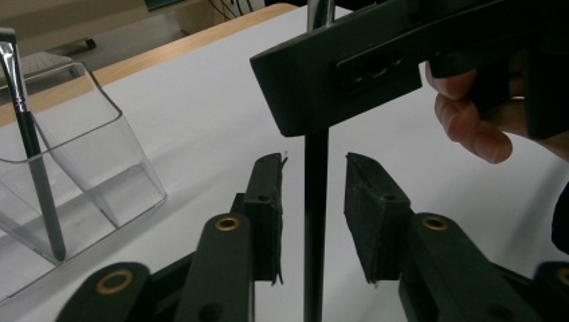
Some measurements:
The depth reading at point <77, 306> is 0.05 m.
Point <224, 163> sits 0.27 m from the camera.
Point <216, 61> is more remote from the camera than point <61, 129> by 0.19 m.
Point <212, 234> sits 0.07 m from the camera.
